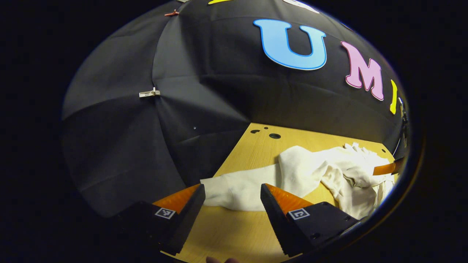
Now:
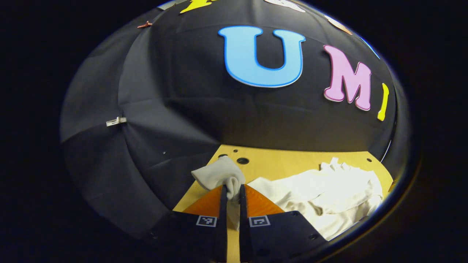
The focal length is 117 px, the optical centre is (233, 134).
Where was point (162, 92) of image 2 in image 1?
[198, 70]
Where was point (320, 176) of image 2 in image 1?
[346, 153]
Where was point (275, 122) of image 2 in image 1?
[305, 101]
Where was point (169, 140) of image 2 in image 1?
[202, 115]
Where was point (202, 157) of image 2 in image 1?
[232, 133]
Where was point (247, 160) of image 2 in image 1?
[278, 136]
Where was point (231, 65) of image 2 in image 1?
[268, 49]
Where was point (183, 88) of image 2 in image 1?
[221, 66]
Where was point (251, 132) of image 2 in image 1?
[282, 110]
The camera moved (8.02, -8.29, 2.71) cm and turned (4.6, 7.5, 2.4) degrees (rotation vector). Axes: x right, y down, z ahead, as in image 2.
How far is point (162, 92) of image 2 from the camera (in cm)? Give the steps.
Match in image 1: (198, 70)
Lens distortion: too large to triangulate
Estimated depth ≈ 42.5 cm
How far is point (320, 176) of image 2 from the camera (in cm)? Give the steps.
Match in image 1: (346, 153)
Lens distortion: too large to triangulate
Estimated depth ≈ 33.6 cm
